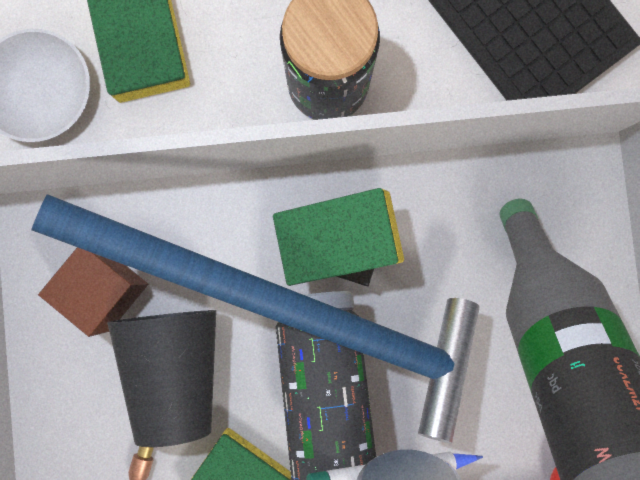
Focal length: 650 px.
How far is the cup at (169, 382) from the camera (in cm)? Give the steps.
Physical size: about 10.4 cm
Edges: (161, 314), (177, 444)
Size in the image = sqrt((177 - 161)^2 + (444 - 314)^2) = 131 px
Distance = focal length * physical size / size in the image = 650 * 10.4 / 131 = 51.6 cm
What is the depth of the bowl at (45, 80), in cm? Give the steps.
Physical size: about 9.8 cm
Edges: (45, 30), (45, 139)
Size in the image = 139 - 30 = 109 px
Distance = focal length * physical size / size in the image = 650 * 9.8 / 109 = 58.4 cm
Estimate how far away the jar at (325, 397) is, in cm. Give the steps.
Physical size: about 9.5 cm
Edges: (320, 338), (333, 469)
Size in the image = sqrt((333 - 320)^2 + (469 - 338)^2) = 132 px
Distance = focal length * physical size / size in the image = 650 * 9.5 / 132 = 46.8 cm
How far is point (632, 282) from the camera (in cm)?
59.2
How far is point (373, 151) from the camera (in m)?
0.575
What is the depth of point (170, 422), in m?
0.509
